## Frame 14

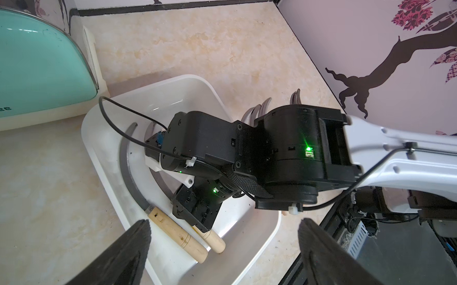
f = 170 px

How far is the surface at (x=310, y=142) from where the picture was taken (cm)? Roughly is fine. Approximately 15 centimeters.
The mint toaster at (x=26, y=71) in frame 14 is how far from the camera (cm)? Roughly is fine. Somewhere near 20 centimeters.
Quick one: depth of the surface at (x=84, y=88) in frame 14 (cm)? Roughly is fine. I'd say 26 centimeters.
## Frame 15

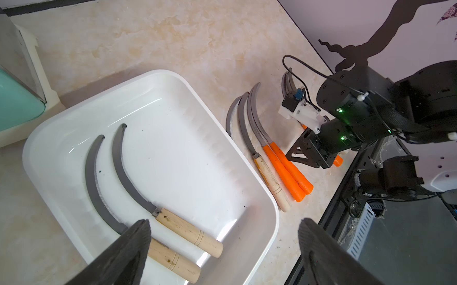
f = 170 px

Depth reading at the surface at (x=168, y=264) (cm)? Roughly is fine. About 28 centimeters.
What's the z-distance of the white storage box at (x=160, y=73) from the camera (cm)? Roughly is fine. Roughly 30 centimeters.
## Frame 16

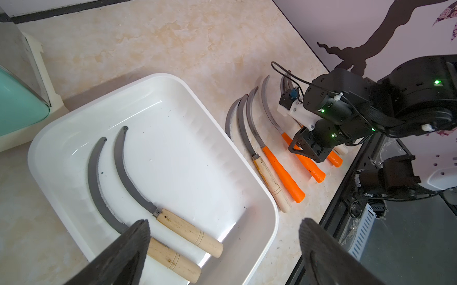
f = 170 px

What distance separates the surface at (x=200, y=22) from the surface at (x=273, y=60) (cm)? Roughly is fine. 25 centimeters or so.
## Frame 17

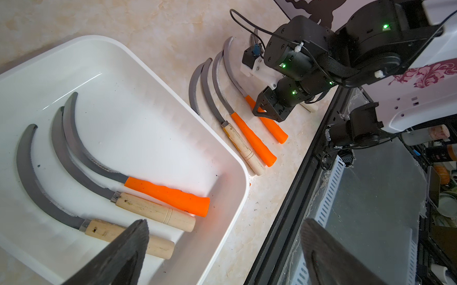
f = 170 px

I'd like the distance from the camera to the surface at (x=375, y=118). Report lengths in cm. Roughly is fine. I'd estimate 41 centimeters.
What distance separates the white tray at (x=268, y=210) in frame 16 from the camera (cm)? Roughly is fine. 34 centimeters from the camera.
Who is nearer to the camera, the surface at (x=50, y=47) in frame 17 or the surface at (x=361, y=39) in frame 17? The surface at (x=361, y=39) in frame 17 is nearer the lens.
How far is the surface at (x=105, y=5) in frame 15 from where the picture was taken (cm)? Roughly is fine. Close to 36 centimeters.
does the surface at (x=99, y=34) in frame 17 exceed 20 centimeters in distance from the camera yes
